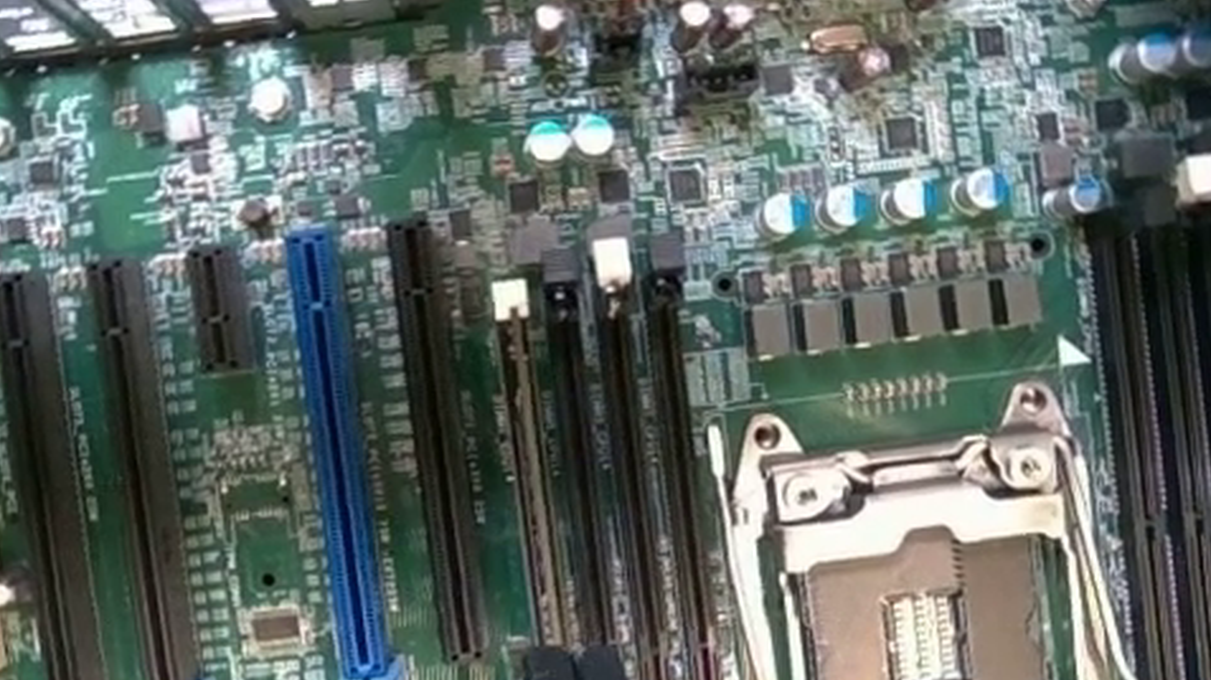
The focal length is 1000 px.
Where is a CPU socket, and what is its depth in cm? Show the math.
Position in the image: (930, 625)
Edges: (746, 650), (1109, 606)
Apparent size = sqrt((1109 - 746)**2 + (650 - 606)**2) = 366 px
Physical size ~ 7.5 cm
Depth = focal length * physical size / apparent size = 1000 * 7.5 / 366 = 20.5 cm
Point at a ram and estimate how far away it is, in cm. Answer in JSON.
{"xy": [524, 470], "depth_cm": 20.6}
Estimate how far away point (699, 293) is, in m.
0.21
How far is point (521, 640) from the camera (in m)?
0.21
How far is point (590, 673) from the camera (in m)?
0.14
